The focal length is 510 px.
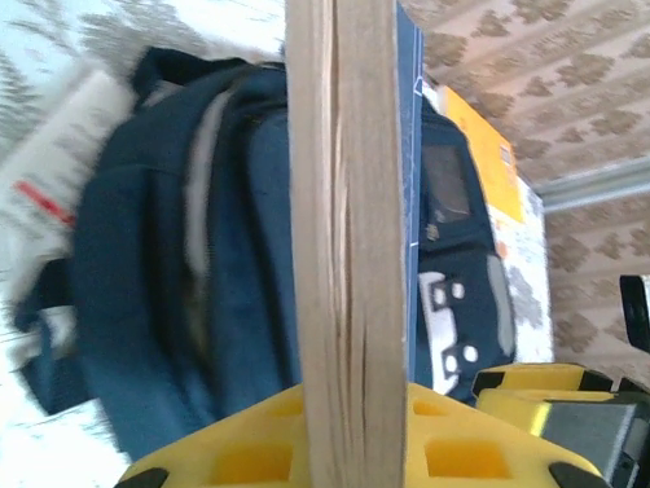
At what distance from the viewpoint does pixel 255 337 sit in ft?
0.92

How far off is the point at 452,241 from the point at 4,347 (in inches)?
14.48

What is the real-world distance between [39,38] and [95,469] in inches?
9.44

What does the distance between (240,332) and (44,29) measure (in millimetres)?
208

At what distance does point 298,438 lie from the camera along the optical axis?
7.2cm

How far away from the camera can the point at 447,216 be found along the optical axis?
48.8cm

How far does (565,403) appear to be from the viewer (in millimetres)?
226

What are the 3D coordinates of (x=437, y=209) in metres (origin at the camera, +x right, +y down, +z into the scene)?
(0.106, -0.033, 0.474)

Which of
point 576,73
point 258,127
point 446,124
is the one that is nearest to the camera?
point 258,127

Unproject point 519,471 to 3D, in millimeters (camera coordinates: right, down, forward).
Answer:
(24, 28, 62)

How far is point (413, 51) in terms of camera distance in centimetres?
11.4

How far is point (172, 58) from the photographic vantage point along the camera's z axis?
1.093 feet

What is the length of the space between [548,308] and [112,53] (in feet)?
2.41

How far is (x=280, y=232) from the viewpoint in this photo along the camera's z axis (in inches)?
11.67

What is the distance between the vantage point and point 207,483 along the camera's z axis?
0.206ft

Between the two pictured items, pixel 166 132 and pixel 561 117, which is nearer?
pixel 166 132

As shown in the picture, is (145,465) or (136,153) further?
(136,153)

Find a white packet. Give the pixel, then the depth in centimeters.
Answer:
(39, 192), 26.9 centimeters
